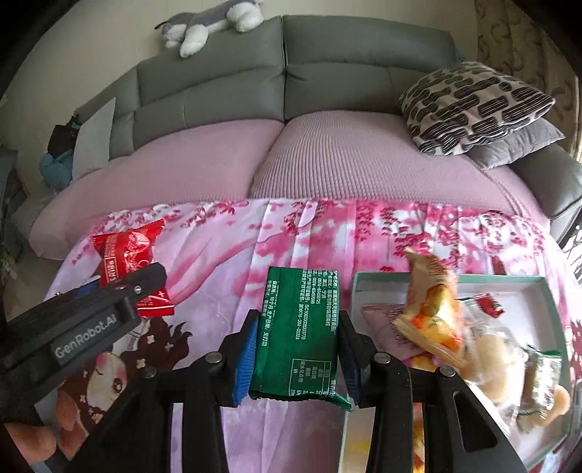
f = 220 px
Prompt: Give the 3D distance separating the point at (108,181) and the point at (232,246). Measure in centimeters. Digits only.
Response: 69.3

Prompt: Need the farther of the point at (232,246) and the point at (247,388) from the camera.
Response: point at (232,246)

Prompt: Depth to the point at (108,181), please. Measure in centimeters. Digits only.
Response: 55.4

